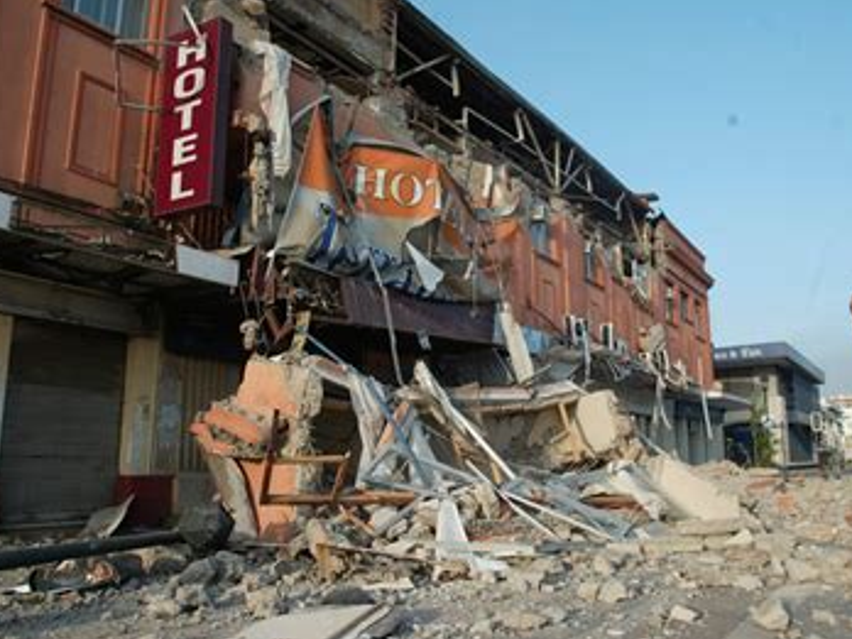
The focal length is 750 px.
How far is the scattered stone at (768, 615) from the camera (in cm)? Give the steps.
Edges: (750, 615), (790, 615)
Real size ≈ 23.1 cm
Size in pixels = 790 − 750 = 40 px
Distance from the camera = focal length × real size / size in pixels = 750 × 23.1 / 40 = 433.1 cm
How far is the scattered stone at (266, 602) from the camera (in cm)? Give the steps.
Edges: (245, 602), (283, 602)
Real size ≈ 24.4 cm
Size in pixels = 283 − 245 = 38 px
Distance from the camera = focal length × real size / size in pixels = 750 × 24.4 / 38 = 481.6 cm
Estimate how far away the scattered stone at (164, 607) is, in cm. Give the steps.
Edges: (144, 607), (183, 609)
Real size ≈ 24.2 cm
Size in pixels = √((183 − 144)² + (609 − 607)²) = 39 px
Distance from the camera = focal length × real size / size in pixels = 750 × 24.2 / 39 = 465.4 cm
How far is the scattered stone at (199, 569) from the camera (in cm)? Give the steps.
Edges: (174, 579), (219, 569)
Real size ≈ 34.8 cm
Size in pixels = √((219 − 174)² + (579 − 569)²) = 46 px
Distance from the camera = focal length × real size / size in pixels = 750 × 34.8 / 46 = 567.4 cm
